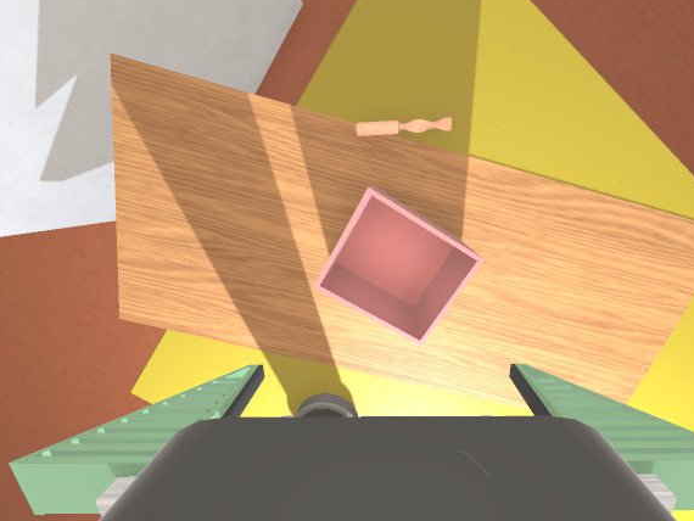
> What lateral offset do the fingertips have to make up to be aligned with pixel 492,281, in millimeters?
128 millimeters to the right
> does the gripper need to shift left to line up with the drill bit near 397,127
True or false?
false
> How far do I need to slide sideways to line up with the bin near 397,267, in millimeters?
13 millimeters to the right
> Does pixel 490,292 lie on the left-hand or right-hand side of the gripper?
right
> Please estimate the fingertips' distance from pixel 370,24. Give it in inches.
approx. 13.1 inches
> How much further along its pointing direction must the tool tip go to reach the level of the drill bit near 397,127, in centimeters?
approx. 24.8 centimeters
